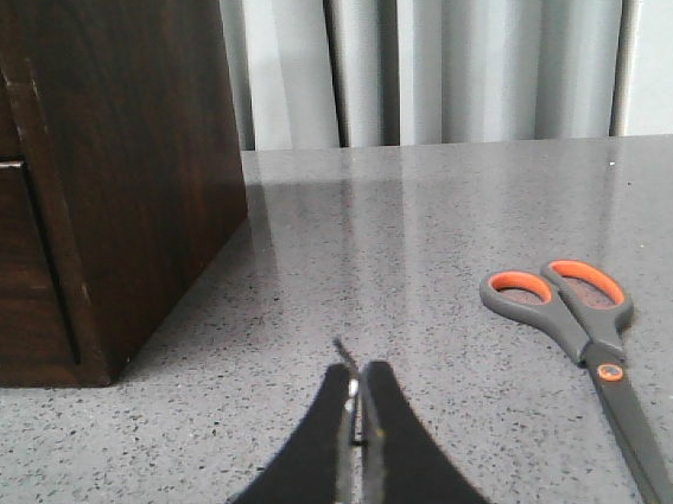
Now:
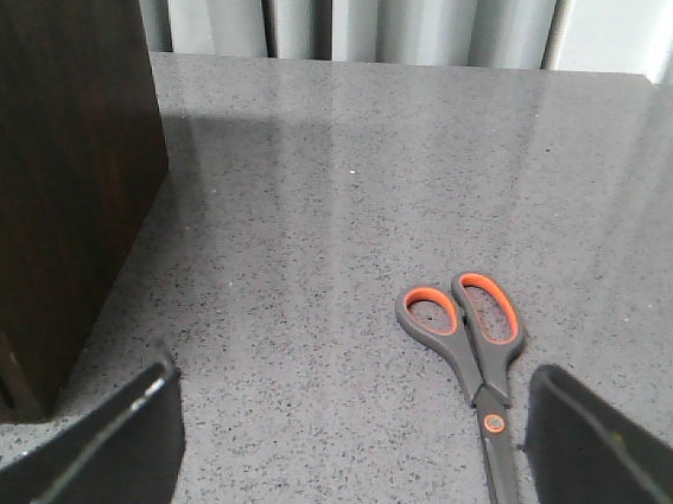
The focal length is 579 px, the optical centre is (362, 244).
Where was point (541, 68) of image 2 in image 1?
[610, 135]
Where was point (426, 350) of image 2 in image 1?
[519, 325]
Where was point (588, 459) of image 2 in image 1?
on the gripper
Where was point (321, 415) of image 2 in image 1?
[403, 377]
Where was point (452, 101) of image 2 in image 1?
[522, 160]
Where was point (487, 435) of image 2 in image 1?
[603, 383]
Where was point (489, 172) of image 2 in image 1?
[569, 201]
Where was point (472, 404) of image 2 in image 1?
[581, 362]
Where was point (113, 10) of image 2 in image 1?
[203, 40]
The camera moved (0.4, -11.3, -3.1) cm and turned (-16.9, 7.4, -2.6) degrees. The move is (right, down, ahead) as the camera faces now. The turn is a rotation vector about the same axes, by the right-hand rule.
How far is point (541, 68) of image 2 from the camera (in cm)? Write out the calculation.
Match in image 1: (610, 135)
Lens distortion: small
Corrected for the turn = (610, 135) rotated by (16.9, -7.4, 2.6) degrees = (554, -37)
Parallax in y = -37 - 68 = -105 px
Pixels from centre = -37 - 244 = -281 px
Depth = (focal length * move down - pixels from centre * move ahead) / parallax = (579 * (-11.3) - (-281) * (-3.1)) / (-105) = (-6542.7 - 871.1) / (-105) = -7413.8 / (-105) = 70.6 cm
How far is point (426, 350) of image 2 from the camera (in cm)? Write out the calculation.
Match in image 1: (519, 325)
Lens distortion: small
Corrected for the turn = (519, 325) rotated by (16.9, -7.4, 2.6) degrees = (441, 158)
Parallax in y = 158 - 350 = -192 px
Pixels from centre = 158 - 244 = -86 px
Depth = (focal length * move down - pixels from centre * move ahead) / parallax = (579 * (-11.3) - (-86) * (-3.1)) / (-192) = (-6542.7 - 266.6) / (-192) = -6809.3 / (-192) = 35.5 cm
